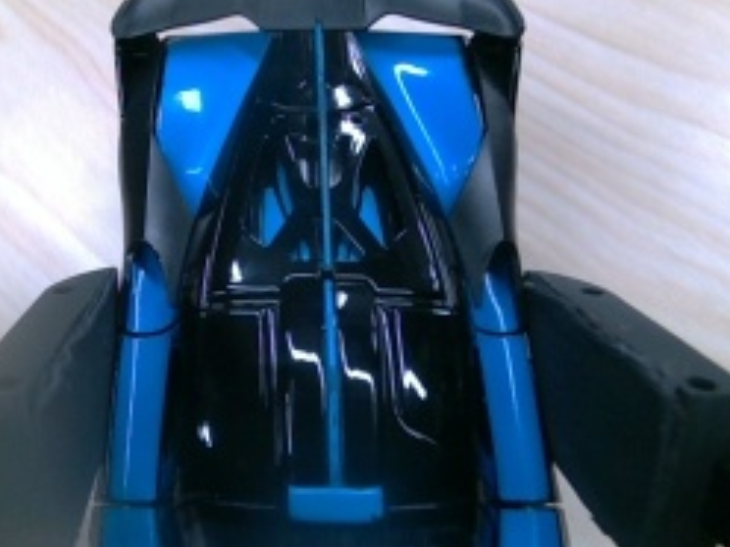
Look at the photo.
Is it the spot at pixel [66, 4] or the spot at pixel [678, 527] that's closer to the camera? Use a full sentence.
Of the spot at pixel [678, 527] and the spot at pixel [66, 4], the one nearer the lens is the spot at pixel [678, 527].
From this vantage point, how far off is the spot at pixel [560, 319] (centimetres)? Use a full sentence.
Looking through the camera, the spot at pixel [560, 319] is about 8.5 centimeters away.
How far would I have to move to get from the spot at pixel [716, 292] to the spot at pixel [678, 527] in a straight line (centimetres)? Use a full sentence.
Going straight from the spot at pixel [716, 292] to the spot at pixel [678, 527] covers 8.4 centimeters.
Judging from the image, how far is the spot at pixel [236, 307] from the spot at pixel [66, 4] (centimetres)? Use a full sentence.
The estimated distance from the spot at pixel [66, 4] to the spot at pixel [236, 307] is 12.9 centimeters.
